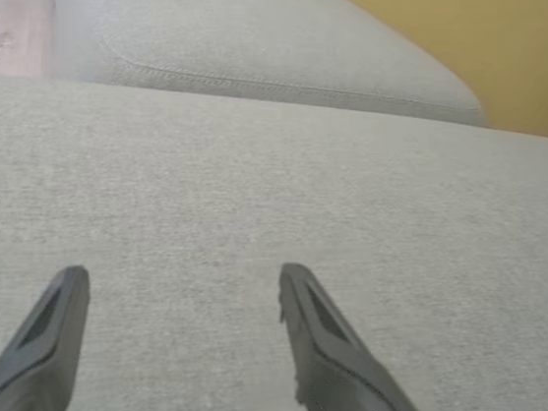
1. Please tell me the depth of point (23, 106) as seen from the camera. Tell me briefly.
About 10.3 inches.
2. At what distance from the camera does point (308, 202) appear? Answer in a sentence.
I'd estimate 10.0 inches.
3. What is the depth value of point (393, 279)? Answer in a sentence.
It's 8.7 inches away.
